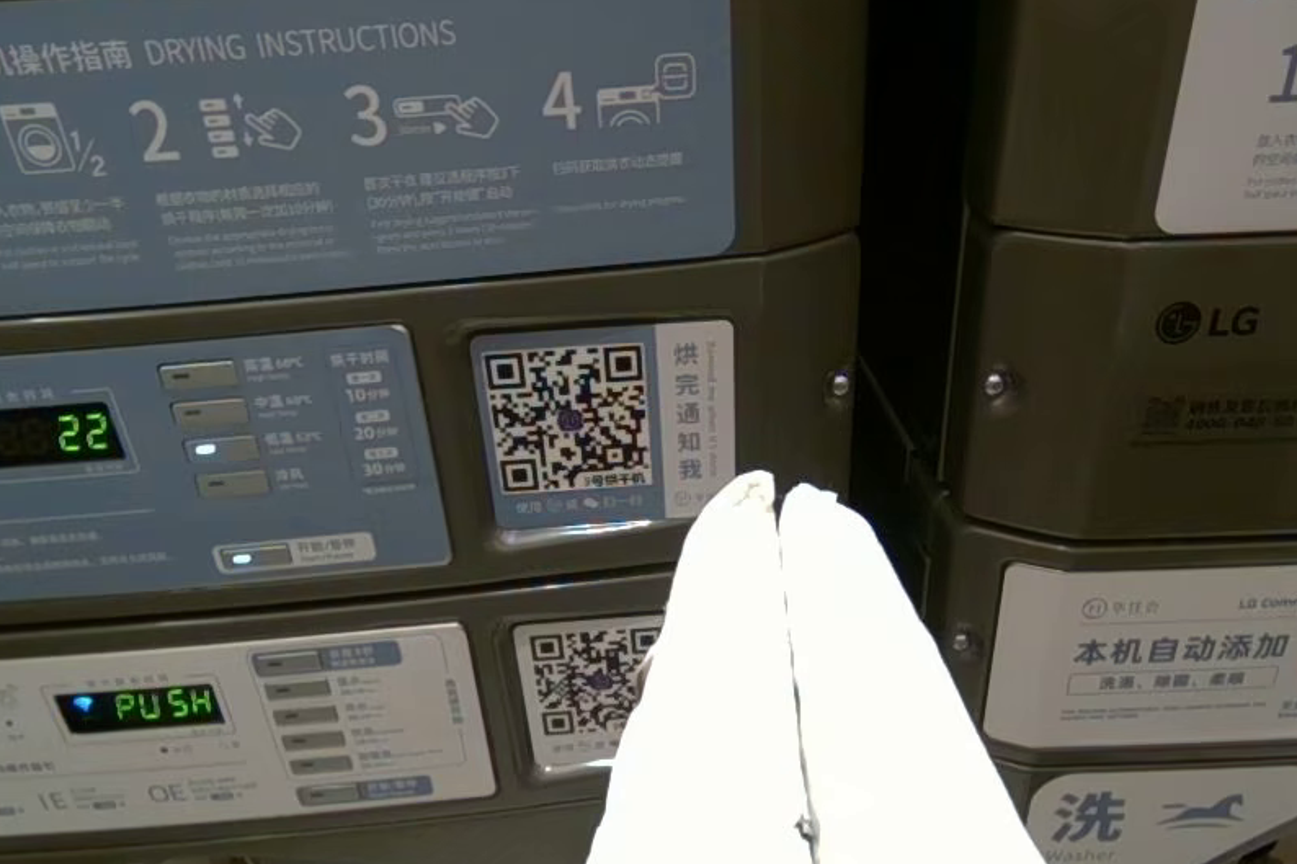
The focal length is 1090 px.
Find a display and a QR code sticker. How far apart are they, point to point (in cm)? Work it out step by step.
Display: pixel (13, 436), depth ≈ 40.7 cm
QR code sticker: pixel (572, 428), depth ≈ 42.7 cm
Offset in the image plane ≈ 20.9 cm
Depth offset = 42.7 - 40.7 = 2.0 cm
Straight-line distance = sqrt(offset in the image plane^2 + depth offset^2) = sqrt(20.9^2 + 2.0^2) = 21.0 cm
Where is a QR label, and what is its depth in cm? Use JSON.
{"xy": [580, 657], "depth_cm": 49.3}
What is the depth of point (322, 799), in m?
0.523
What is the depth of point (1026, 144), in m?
0.395
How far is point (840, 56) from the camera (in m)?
0.375
